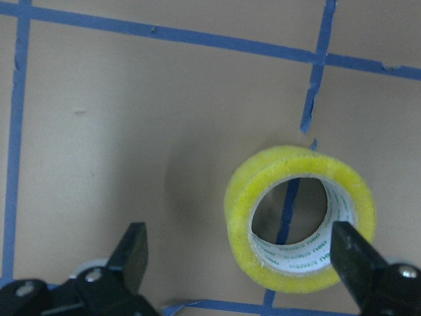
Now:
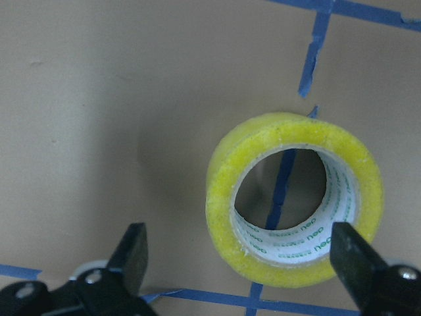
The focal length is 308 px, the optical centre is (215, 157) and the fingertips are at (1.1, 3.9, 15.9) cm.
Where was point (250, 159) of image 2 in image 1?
[264, 187]
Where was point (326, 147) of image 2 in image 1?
[326, 175]
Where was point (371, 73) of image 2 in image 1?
[360, 111]
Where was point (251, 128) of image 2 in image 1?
[263, 161]
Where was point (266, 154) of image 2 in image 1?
[277, 182]
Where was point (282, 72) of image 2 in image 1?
[286, 112]
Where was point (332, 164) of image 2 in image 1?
[332, 188]
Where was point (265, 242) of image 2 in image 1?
[277, 255]
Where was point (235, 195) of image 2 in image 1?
[252, 216]
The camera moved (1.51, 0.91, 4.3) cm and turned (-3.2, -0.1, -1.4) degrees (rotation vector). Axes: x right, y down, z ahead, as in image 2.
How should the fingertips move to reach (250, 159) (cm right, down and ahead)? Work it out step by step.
Match in image 1: (264, 187)
Lens distortion: small
Without the rotation = (264, 187) rotated by (3.2, 0.1, 1.4) degrees = (264, 171)
Disparity in x = 264 - 250 = 14 px
Pixels from centre = 264 - 215 = 49 px
Depth = (focal length × move right - pixels from centre × move ahead) / disparity = (308 × 1.51 - 49 × 4.3) / 14 = (465.08 - 210.7) / 14 = 254.38 / 14 = 18.2 cm
Right of the camera = (x - centre x) × depth / focal length = (250 - 215) × 18.2 / 308 = 2.1 cm
Down from the camera = (y - centre y) × depth / focal length = (159 - 157) × 18.2 / 308 = 0.1 cm
Offset = (right, down, depth) - fingertips = (2.1, 0.1, 18.2) - (1.1, 3.9, 15.9) = (1.0, -3.8, 2.3) cm
Between the fingers? no
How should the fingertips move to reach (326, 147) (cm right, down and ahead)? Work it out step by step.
Match in image 1: (326, 175)
Lens distortion: small, but the parallax is too slight for a reliable depth
Depth ≈ 18.3 cm
Right of the camera = (x - centre x) × depth / focal length = (326 - 215) × 18.3 / 308 = 6.6 cm
Down from the camera = (y - centre y) × depth / focal length = (147 - 157) × 18.3 / 308 = -0.6 cm
Offset = (right, down, depth) - fingertips = (6.6, -0.6, 18.3) - (1.1, 3.9, 15.9) = (5.5, -4.5, 2.4) cm
Between the fingers? no
